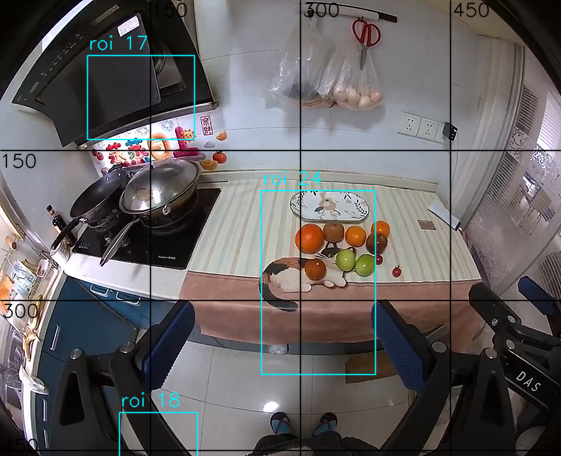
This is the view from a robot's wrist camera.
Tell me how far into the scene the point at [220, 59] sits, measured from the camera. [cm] In this image, the depth of the point at [220, 59] is roughly 51.3 centimeters.
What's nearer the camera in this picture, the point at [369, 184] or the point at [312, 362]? Looking at the point at [369, 184] and the point at [312, 362], the camera sits closer to the point at [369, 184].
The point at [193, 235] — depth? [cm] From where the picture was taken, the point at [193, 235] is about 68.1 centimeters away.
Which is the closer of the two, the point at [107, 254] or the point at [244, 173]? Measured from the camera, the closer of the point at [107, 254] and the point at [244, 173] is the point at [107, 254].
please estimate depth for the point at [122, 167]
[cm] The point at [122, 167] is at a depth of 84.9 centimeters.
